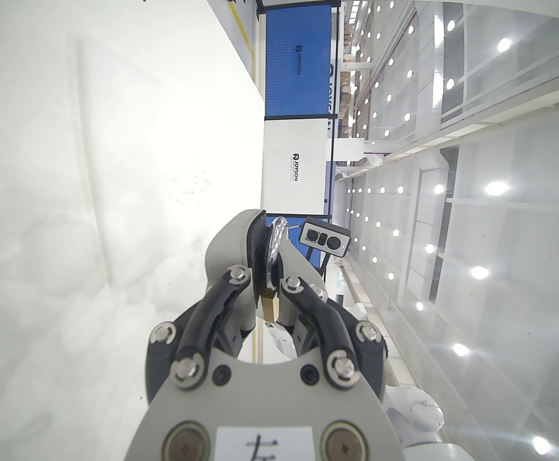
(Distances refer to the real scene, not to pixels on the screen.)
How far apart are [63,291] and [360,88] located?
825.0 centimetres

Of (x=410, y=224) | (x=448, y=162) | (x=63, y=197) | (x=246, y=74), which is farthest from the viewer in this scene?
(x=410, y=224)

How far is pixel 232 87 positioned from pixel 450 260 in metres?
5.68

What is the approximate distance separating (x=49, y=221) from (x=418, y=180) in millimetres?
6625

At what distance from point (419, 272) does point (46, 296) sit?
6377mm

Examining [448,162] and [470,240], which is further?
[448,162]

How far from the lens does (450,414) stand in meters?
3.73

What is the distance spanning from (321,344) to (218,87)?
413mm

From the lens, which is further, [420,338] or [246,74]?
[420,338]

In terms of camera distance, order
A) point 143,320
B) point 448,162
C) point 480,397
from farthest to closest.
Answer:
point 448,162, point 480,397, point 143,320

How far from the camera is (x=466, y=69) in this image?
348.7cm

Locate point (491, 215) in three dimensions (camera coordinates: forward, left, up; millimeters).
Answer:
(3566, -4033, 285)

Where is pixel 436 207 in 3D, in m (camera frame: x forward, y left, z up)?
(4.758, -3.885, 0.551)

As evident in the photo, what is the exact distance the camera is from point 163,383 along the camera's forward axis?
0.06m

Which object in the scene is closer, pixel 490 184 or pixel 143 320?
pixel 143 320

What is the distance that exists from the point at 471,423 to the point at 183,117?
20.219ft

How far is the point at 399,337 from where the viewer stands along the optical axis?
5.32 meters

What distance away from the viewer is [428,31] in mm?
4085

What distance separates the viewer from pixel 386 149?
19.110ft

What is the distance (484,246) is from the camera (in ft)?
12.08

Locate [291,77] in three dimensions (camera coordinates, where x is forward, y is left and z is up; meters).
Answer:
(2.601, -0.249, 1.955)

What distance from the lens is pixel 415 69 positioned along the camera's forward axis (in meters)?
4.63

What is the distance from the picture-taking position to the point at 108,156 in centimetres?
16.8
